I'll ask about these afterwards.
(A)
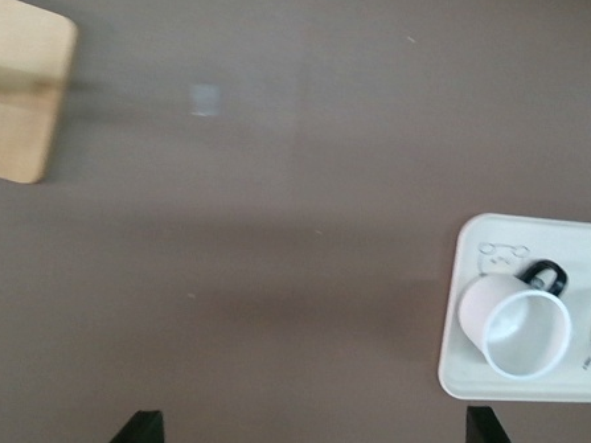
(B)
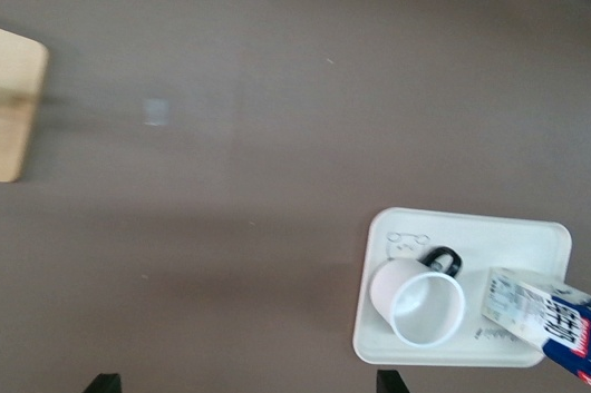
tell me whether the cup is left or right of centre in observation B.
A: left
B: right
B
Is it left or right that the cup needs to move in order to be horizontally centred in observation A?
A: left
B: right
A
